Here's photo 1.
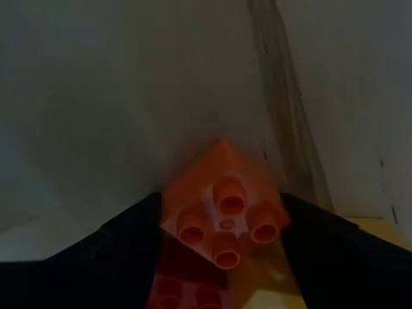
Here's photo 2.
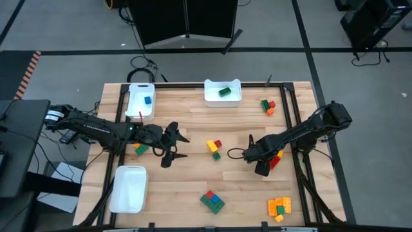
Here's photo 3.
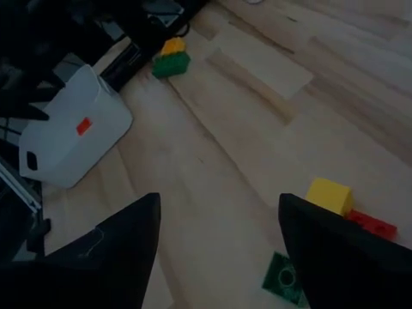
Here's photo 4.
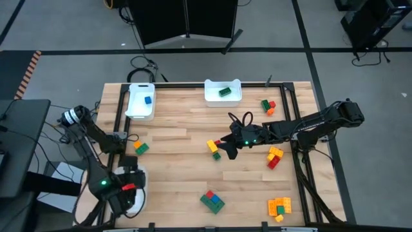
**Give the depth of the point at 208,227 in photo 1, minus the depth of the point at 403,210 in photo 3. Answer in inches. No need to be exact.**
-5 inches

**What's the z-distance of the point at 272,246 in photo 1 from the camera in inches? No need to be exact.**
about 4 inches

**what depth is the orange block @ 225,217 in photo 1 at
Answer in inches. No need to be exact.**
about 3 inches

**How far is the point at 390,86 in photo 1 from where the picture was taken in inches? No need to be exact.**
about 3 inches

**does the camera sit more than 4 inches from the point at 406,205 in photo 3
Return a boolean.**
true

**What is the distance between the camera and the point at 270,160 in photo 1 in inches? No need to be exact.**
about 4 inches

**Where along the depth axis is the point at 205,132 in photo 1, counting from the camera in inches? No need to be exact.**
about 3 inches

